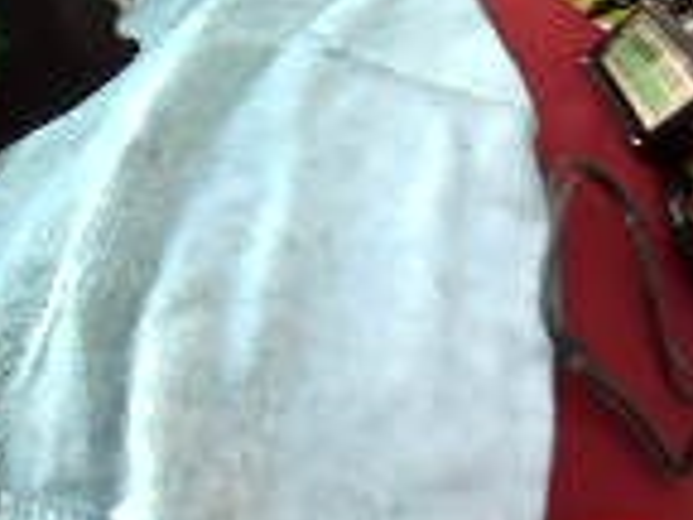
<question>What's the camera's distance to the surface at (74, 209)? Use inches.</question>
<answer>roughly 4.9 inches</answer>
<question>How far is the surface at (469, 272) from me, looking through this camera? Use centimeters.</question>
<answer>roughly 14.6 centimeters</answer>
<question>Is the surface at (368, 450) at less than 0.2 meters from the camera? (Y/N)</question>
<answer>Y</answer>
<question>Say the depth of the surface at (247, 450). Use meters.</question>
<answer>roughly 0.099 meters</answer>
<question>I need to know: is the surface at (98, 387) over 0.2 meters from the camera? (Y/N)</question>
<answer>N</answer>
